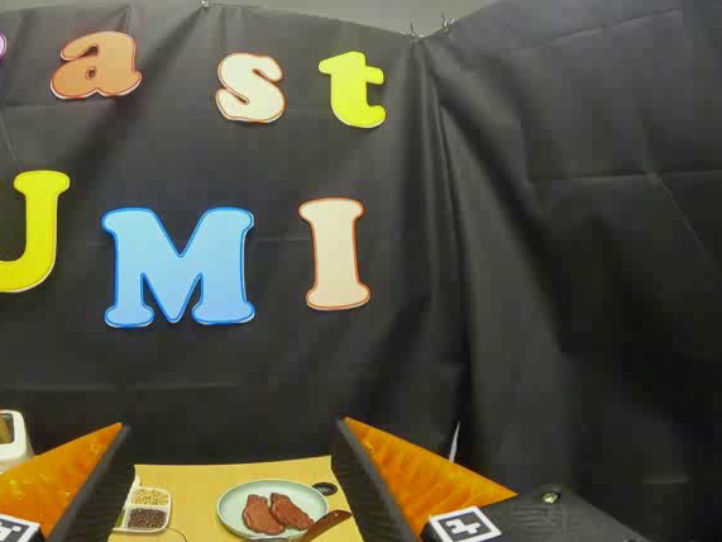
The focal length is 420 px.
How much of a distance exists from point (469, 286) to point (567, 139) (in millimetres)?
492

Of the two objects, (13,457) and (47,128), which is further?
(47,128)

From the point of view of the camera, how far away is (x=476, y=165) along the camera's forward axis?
3.706 feet

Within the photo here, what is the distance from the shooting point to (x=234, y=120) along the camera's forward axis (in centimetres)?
93.2

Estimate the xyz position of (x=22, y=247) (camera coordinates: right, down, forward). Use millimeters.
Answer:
(-708, -54, 646)

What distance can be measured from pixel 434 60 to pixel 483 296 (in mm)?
914

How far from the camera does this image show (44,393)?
2.160 ft

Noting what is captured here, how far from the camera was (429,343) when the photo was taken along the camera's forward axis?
1.056 metres

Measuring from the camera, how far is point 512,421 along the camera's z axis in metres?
0.891

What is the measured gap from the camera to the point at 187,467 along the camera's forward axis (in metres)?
0.714

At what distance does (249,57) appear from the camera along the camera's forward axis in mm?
980

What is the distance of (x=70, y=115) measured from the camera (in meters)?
0.705

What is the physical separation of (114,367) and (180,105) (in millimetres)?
736

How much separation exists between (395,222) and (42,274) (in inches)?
35.23

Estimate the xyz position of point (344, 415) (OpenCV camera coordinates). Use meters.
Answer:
(-0.022, 0.414, 0.986)

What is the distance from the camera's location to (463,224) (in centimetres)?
109.1

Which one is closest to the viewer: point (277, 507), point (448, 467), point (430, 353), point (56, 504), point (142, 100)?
point (56, 504)

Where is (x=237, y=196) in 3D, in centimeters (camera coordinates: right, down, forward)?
(-28.7, -20.0, 91.7)

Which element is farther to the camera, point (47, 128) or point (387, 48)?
point (387, 48)

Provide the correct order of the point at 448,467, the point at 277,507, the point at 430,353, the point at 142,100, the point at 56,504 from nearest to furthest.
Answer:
the point at 56,504 → the point at 448,467 → the point at 277,507 → the point at 142,100 → the point at 430,353

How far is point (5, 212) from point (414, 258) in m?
1.026

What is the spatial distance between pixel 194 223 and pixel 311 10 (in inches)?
40.96

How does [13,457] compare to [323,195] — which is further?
[323,195]
